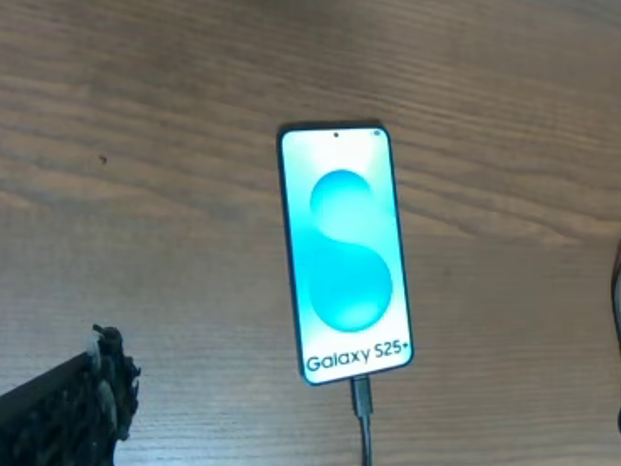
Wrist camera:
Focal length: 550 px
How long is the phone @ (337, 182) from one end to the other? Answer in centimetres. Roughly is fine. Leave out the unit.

16

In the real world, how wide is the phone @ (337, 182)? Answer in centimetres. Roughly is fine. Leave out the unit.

7

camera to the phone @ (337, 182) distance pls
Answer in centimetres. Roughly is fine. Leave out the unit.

35

